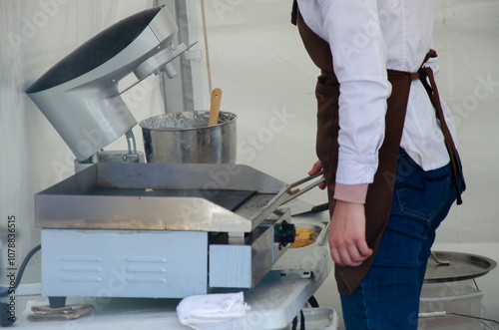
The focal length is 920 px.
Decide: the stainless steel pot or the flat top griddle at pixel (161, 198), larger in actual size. The flat top griddle.
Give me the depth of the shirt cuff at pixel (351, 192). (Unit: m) 2.03 m.
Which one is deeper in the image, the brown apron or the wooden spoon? The wooden spoon.
